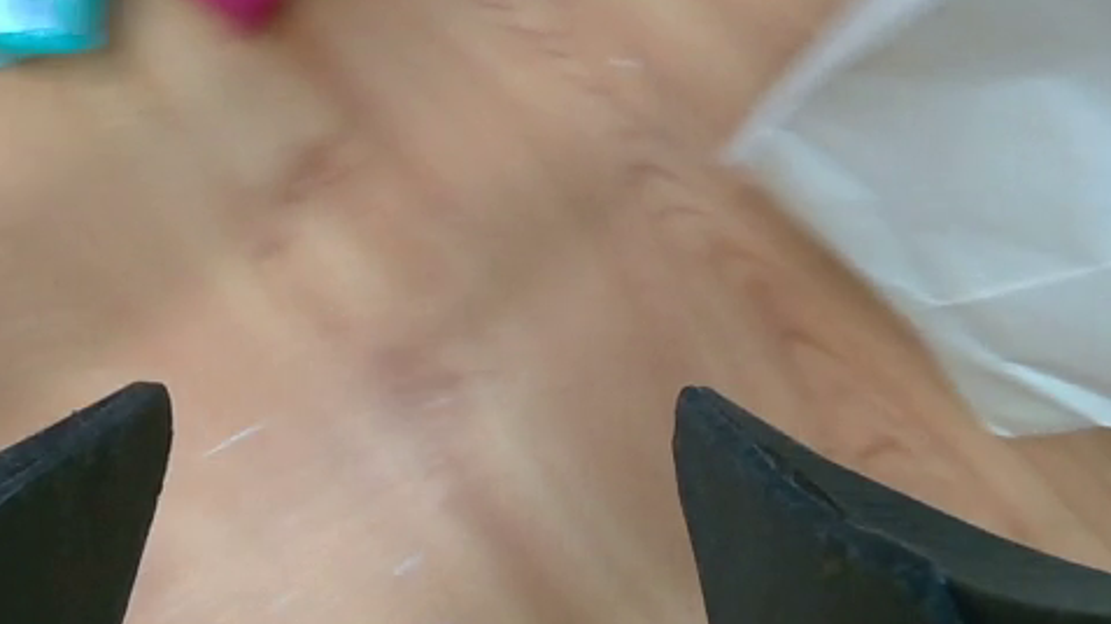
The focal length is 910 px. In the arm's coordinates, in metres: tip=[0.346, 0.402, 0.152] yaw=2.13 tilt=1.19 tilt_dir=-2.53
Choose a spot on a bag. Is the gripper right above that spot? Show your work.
Bag: at (988, 138)
Going straight down, the gripper lands at: (490, 495)
Offset right in the picture ≈ 0.106 m
Offset up in the picture ≈ 0.052 m
Picture right, in the arm's axes = (cos(yaw), sin(yaw)) = (cos(2.13), sin(2.13)) = (-0.531, 0.848)
Picture up, in the arm's axes = (-sin(yaw), cos(yaw)) = (-0.848, -0.531)
Move = offset right · picture right + offset up · picture up = 0.106 · (-0.531, 0.848) + 0.052 · (-0.848, -0.531) = (-0.100, 0.062) m
Target = tip + move = (0.346, 0.402) + (-0.100, 0.062) = (0.246, 0.464) m
Length of the move = √((-0.100)² + 0.062²) = 0.118 m
Lined up (within 0.02 m)? 0.118 ≥ 0.02, so no
